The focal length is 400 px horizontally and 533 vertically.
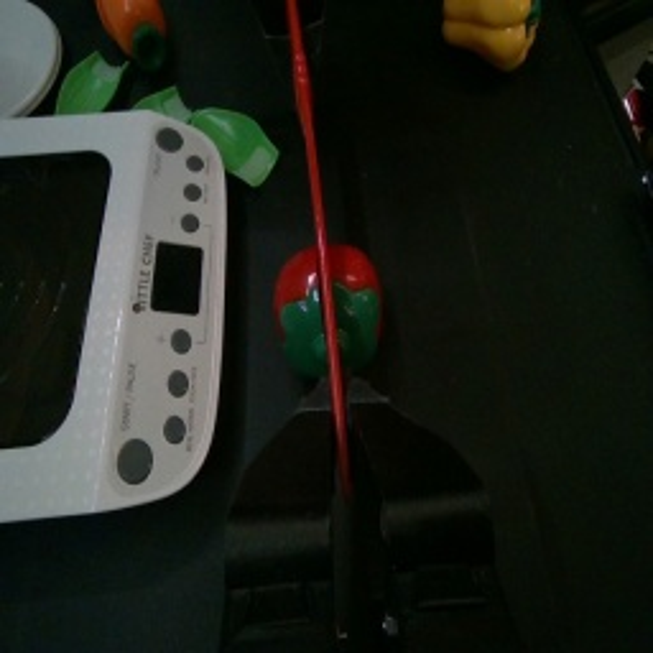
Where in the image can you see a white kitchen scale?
(105, 294)

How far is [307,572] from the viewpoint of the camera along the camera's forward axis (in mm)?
71

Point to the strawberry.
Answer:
(358,312)

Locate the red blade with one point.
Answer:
(320, 207)

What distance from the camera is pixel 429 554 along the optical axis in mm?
72

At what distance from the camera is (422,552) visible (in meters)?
0.072
